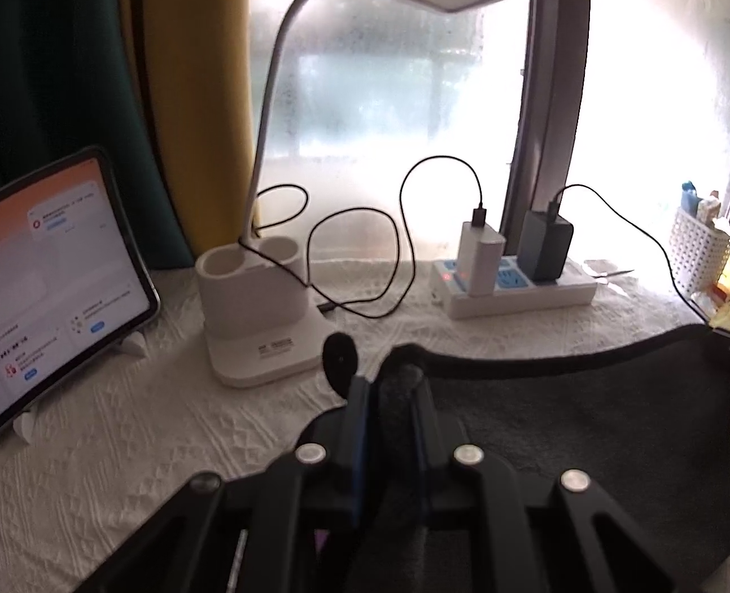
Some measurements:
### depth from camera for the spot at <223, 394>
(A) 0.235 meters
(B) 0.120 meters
(A)

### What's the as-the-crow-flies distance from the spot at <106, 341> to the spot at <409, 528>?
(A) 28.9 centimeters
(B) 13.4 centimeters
(A)

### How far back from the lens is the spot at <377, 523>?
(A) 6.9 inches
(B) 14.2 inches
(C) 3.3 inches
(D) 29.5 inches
(C)

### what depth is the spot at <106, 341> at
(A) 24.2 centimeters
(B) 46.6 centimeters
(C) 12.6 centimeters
(A)

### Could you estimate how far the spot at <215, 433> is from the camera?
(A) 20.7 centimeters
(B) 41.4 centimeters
(A)

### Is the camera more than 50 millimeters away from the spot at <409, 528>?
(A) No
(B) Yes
(B)

